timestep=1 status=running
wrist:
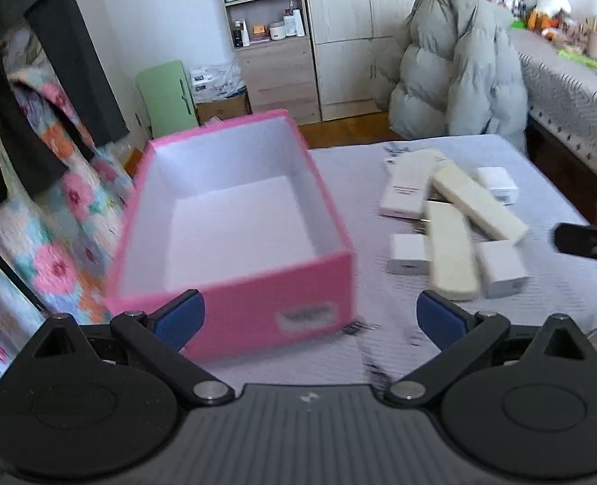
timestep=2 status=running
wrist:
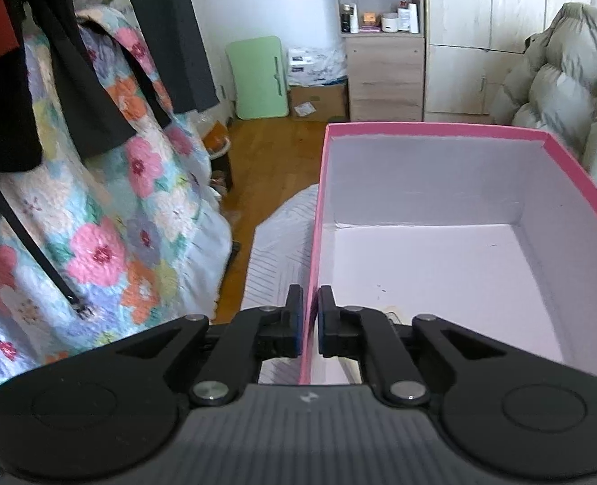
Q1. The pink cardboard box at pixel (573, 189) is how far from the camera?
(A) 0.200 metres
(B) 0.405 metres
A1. A

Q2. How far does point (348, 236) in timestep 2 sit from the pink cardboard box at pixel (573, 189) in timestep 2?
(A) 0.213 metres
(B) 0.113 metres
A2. A

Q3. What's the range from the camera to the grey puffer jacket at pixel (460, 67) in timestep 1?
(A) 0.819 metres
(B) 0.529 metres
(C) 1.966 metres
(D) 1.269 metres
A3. A

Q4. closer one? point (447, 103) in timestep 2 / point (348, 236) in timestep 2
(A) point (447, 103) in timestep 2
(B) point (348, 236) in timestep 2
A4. B

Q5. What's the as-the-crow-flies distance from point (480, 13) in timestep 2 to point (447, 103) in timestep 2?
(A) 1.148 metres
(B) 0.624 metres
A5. B

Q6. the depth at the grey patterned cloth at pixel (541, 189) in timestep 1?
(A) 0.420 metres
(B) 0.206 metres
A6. A

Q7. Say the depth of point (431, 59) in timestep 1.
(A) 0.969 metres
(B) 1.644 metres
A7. A

